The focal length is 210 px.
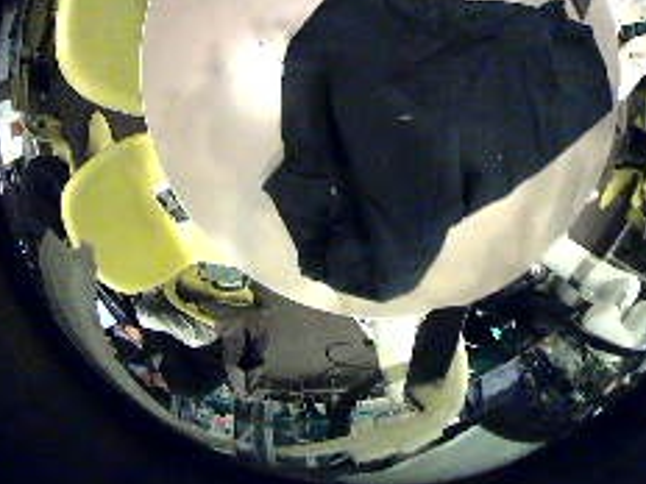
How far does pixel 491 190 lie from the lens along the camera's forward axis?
0.195 meters

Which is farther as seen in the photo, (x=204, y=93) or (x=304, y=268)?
(x=304, y=268)

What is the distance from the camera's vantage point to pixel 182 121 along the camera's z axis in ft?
0.671

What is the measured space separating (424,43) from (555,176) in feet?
1.093

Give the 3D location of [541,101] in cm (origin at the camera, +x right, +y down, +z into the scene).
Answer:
(26.8, -12.6, 13.1)

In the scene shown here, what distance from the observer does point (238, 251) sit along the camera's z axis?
31.7 cm

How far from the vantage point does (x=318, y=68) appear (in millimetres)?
142

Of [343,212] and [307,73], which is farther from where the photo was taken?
[343,212]

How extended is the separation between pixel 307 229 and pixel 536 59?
34.8 centimetres

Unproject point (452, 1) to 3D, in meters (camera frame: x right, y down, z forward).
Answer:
(0.123, -0.212, 0.079)

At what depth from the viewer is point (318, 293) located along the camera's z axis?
36.0cm

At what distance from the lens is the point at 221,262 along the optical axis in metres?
0.804

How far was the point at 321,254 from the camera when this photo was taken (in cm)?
27.2

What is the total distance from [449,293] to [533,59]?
0.396m

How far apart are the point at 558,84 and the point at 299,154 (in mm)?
350

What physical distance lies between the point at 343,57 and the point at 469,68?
13.2 cm

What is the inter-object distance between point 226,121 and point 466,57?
0.267 m

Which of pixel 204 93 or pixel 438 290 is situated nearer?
pixel 204 93

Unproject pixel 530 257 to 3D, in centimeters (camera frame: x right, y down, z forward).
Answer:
(39.6, 9.8, 34.2)

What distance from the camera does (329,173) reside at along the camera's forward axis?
0.212m

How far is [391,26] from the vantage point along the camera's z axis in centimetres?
11.1
